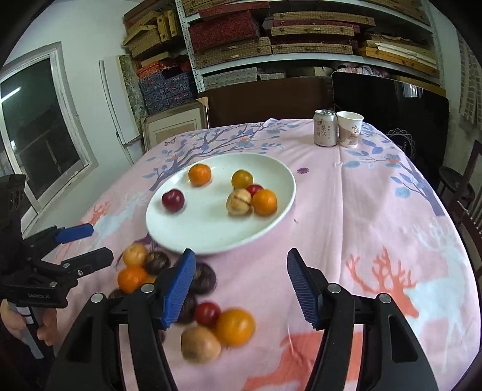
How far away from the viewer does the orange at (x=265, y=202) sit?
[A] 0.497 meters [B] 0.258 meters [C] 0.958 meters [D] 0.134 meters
[B] 0.258 meters
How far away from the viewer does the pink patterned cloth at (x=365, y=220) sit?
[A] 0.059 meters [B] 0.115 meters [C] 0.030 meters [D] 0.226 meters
[D] 0.226 meters
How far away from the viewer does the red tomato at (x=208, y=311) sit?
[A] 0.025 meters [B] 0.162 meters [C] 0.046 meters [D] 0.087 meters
[B] 0.162 meters
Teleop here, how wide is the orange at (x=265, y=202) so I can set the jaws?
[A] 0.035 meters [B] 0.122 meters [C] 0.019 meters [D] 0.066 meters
[A] 0.035 meters
